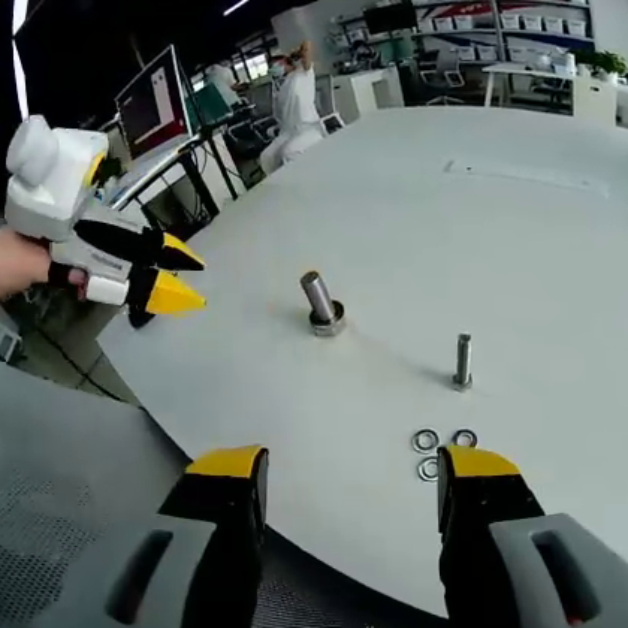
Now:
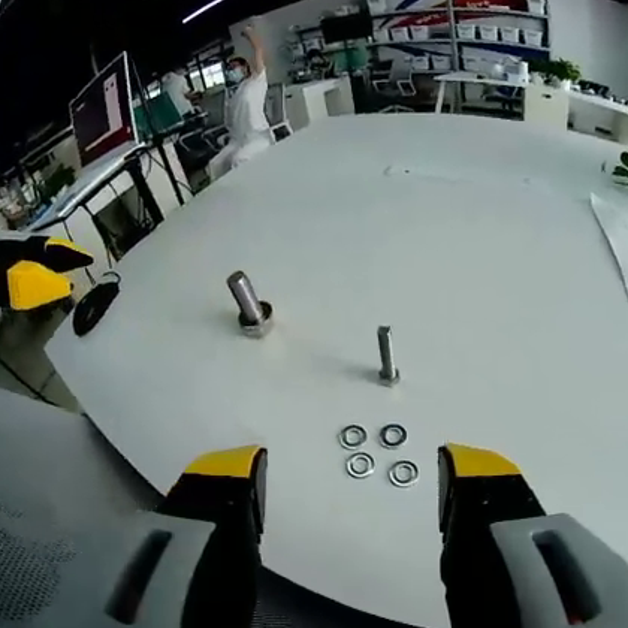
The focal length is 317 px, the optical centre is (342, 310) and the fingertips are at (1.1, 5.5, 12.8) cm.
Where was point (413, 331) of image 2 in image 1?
[488, 337]
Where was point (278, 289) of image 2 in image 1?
[348, 288]
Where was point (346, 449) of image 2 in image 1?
[418, 453]
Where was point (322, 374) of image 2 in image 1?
[394, 377]
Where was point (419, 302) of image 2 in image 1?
[486, 307]
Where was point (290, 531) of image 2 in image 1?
[356, 534]
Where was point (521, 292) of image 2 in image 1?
[584, 300]
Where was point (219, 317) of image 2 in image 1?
[289, 316]
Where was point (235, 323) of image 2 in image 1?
[306, 322]
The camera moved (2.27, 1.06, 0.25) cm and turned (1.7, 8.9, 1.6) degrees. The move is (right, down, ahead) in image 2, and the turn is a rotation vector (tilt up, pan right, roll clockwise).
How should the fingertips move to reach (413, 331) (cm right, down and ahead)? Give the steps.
Same point in image 1: (488, 337)
Lens distortion: too large to triangulate
Depth ≈ 27.9 cm
Right of the camera ≈ 6.4 cm
Down from the camera ≈ 1.8 cm
Offset = (right, down, depth) - fingertips = (6.4, 1.8, 27.9) - (1.1, 5.5, 12.8) = (5.3, -3.7, 15.1) cm
Between the fingers? no
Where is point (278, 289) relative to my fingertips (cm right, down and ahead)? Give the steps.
Same point in image 1: (348, 288)
Lens distortion: small
Corrected for the turn = (348, 288) rotated by (-1.7, -8.9, -1.6) degrees = (298, 298)
Parallax in x = 298 - 278 = 20 px
Pixels from centre = 298 - 342 = -44 px
Depth = (focal length × move right - pixels from centre × move ahead) / parallax = (317 × 2.27 - (-44) × 0.25) / 20 = (719.59 - (-11)) / 20 = 730.59 / 20 = 36.5 cm
Right of the camera = (x - centre x) × depth / focal length = (278 - 342) × 36.5 / 317 = -7.4 cm
Down from the camera = (y - centre y) × depth / focal length = (289 - 310) × 36.5 / 317 = -2.4 cm
Offset = (right, down, depth) - fingertips = (-7.4, -2.4, 36.5) - (1.1, 5.5, 12.8) = (-8.5, -7.9, 23.7) cm
Between the fingers? no
